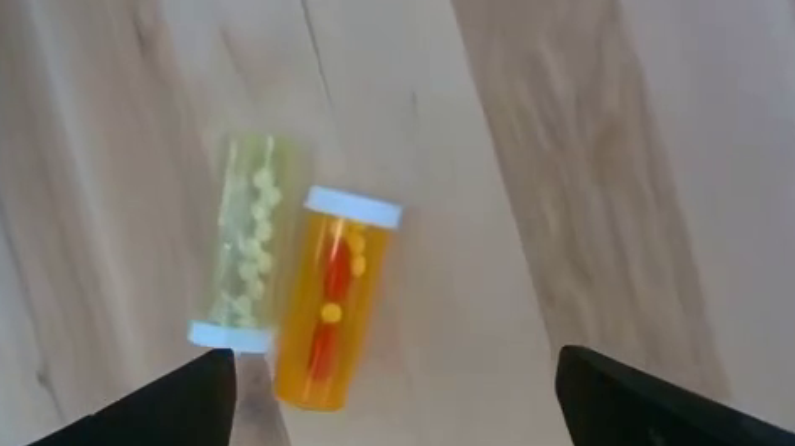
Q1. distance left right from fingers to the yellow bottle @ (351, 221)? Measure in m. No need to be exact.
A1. About 0.01 m left.

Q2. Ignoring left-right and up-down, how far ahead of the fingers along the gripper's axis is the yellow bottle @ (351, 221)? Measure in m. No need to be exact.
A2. Estimated 0.05 m.

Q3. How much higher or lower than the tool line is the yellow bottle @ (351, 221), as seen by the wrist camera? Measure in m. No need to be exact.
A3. A correction of 0.02 m up.

